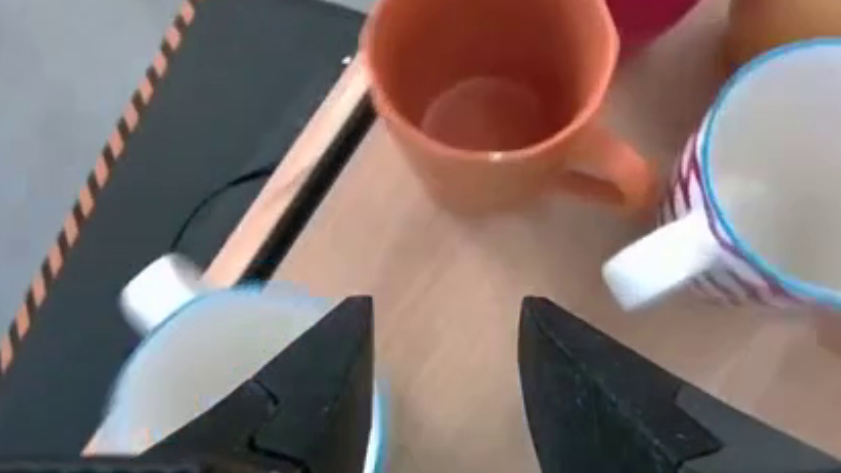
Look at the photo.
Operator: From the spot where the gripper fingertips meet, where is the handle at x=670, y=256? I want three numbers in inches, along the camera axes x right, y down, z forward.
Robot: (2.9, -0.2, 3.7)
